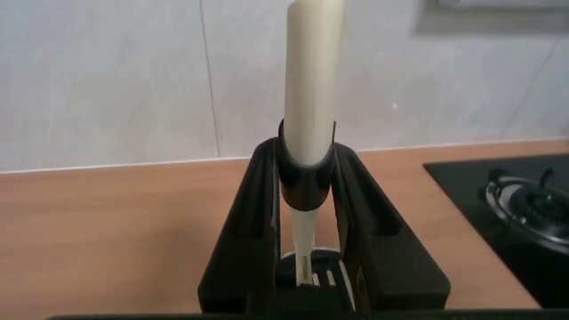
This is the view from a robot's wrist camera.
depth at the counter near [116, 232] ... 52 centimeters
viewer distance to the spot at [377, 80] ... 69 centimeters
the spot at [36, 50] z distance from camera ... 53 centimeters
